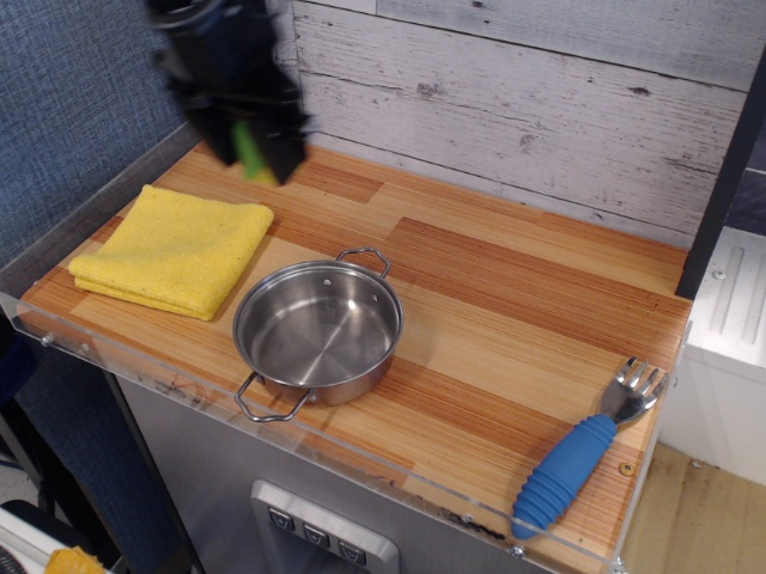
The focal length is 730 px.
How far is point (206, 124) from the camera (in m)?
0.414
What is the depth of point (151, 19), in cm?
34.3
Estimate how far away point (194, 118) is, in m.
0.409
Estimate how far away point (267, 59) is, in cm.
38.1
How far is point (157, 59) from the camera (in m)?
0.401
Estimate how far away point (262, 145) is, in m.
0.391
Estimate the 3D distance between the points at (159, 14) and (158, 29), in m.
0.006
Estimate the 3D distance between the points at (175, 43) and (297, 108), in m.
0.067
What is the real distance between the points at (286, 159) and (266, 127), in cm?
3.9
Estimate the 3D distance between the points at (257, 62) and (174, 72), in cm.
4.8
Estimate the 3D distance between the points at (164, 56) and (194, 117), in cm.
3.6
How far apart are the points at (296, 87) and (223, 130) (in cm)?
8.1
